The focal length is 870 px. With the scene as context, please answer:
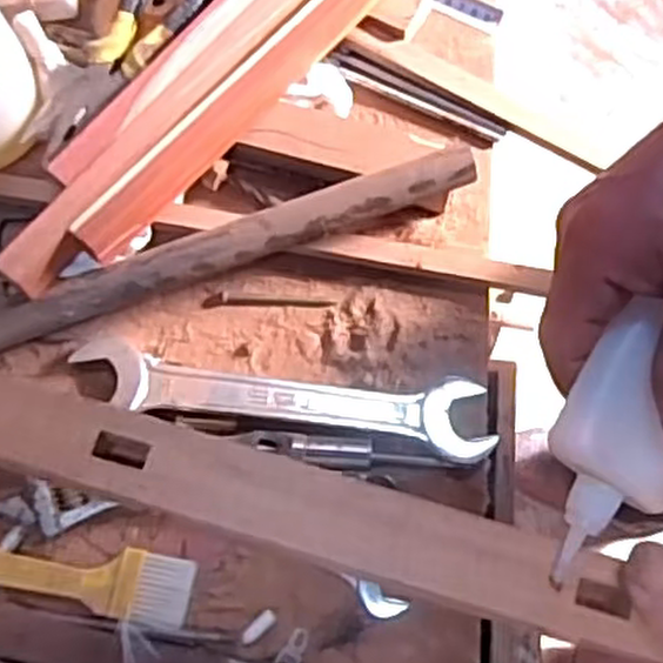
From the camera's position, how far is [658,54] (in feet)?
4.431

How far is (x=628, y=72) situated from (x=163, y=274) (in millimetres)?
1065

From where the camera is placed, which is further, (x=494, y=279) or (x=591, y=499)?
(x=494, y=279)

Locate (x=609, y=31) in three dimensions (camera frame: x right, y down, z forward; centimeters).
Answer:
(44.4, -48.0, 135.9)

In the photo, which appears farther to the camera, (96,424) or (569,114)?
(569,114)

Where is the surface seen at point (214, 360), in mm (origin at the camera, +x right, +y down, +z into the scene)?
(-73, 18, 546)

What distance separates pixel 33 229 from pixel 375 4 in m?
0.270

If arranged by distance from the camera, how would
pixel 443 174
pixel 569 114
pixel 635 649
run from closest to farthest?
1. pixel 635 649
2. pixel 443 174
3. pixel 569 114

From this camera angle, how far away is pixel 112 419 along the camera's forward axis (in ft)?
1.053

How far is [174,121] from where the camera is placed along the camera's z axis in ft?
1.707

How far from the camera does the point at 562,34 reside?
1.355 metres

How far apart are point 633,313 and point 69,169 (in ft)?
1.126

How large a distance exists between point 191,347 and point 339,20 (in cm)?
23.6

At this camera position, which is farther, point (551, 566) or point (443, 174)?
point (443, 174)

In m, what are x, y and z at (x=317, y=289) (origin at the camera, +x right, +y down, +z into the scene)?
(-0.009, -0.027, 0.555)

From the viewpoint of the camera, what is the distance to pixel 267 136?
55.2cm

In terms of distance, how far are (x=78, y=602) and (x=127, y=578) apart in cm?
3.5

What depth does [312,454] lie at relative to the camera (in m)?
0.519

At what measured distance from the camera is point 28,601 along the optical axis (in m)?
0.510

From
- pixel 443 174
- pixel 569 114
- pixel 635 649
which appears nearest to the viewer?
pixel 635 649

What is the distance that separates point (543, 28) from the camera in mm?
1362

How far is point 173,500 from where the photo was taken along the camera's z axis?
311 mm

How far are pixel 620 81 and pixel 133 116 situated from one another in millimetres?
1018
